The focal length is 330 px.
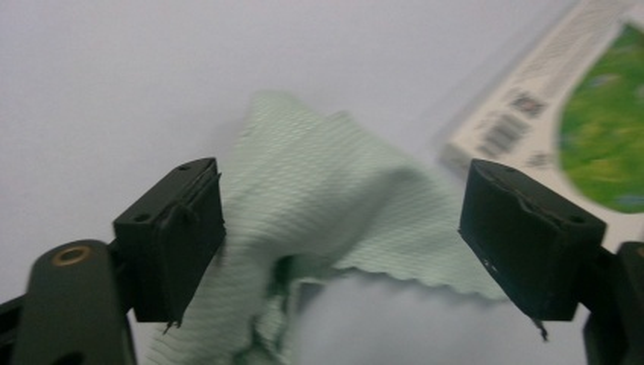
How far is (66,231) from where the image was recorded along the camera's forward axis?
0.162 metres

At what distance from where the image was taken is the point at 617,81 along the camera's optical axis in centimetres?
18.2

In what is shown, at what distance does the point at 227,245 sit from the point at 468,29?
211mm

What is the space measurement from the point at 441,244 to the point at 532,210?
6.9cm

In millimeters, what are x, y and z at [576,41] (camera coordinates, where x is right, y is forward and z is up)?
(153, 196, 85)

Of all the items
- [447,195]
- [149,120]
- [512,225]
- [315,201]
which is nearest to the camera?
[512,225]

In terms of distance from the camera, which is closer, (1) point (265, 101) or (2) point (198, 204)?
(2) point (198, 204)

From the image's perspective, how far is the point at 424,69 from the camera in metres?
0.202

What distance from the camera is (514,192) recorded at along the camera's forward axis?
81mm

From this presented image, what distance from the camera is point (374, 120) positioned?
0.186 meters

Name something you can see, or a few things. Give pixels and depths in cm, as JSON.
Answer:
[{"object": "crumpled green cloth", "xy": [327, 189], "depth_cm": 11.7}]

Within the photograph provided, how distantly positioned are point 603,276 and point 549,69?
164 millimetres

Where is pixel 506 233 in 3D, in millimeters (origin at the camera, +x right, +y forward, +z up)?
(47, 83, -13)

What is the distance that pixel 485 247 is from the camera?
9.1cm

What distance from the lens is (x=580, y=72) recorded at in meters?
0.185

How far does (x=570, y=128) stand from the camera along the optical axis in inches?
6.58

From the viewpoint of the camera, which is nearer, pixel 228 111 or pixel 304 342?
pixel 304 342

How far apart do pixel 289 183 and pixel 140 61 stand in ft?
0.526
